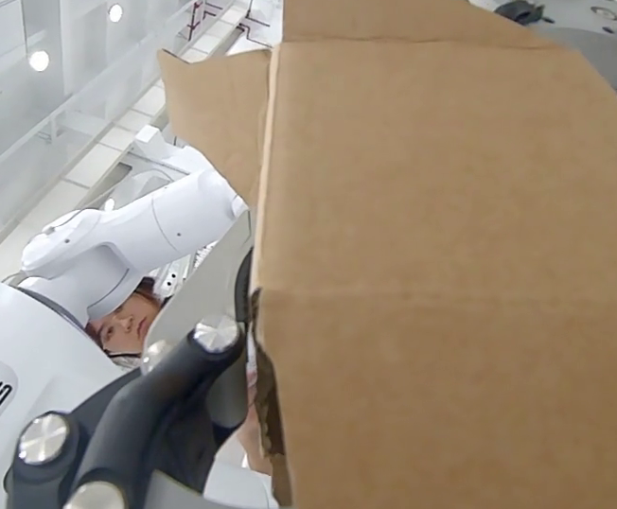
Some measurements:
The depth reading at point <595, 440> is 5 cm.
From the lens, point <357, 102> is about 9 cm away.
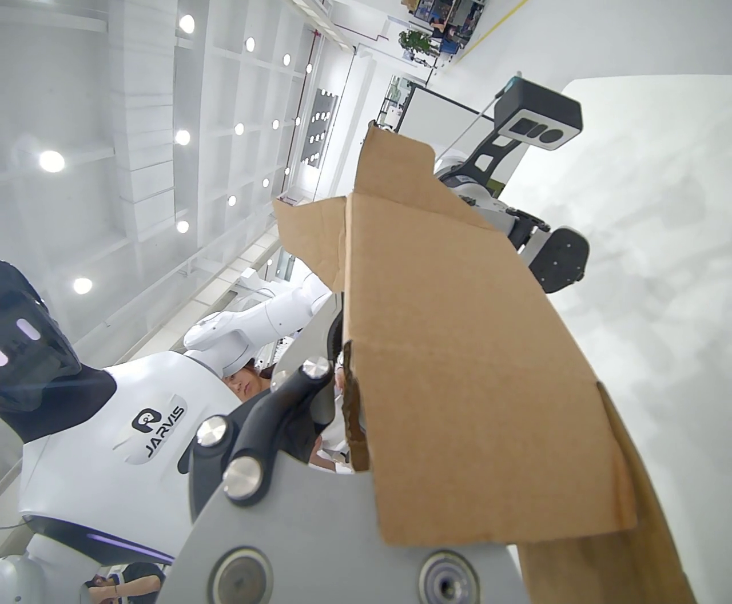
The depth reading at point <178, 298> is 512 cm.
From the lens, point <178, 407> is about 38 cm away.
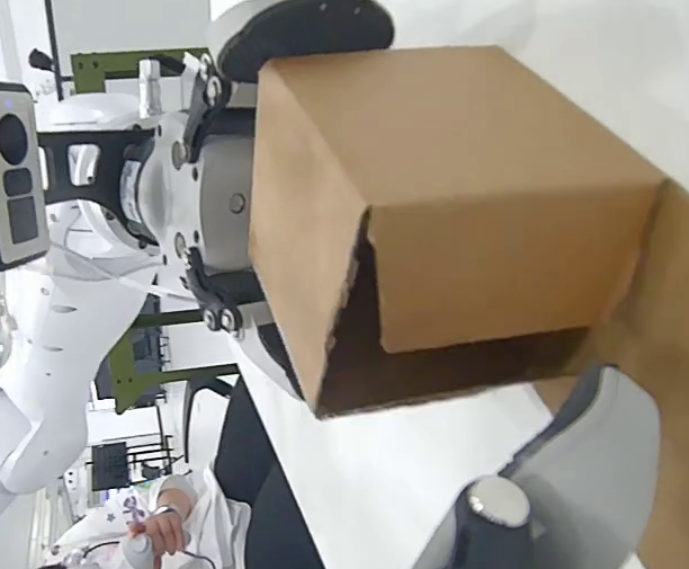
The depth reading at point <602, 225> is 14 cm.
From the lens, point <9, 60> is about 506 cm away.
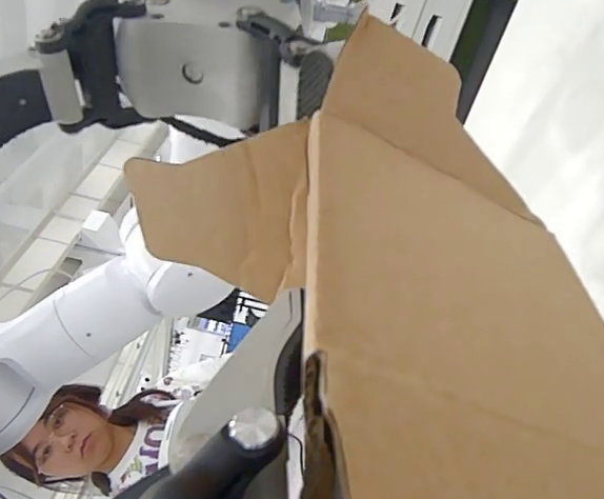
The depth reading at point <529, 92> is 42 cm.
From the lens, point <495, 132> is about 48 cm away.
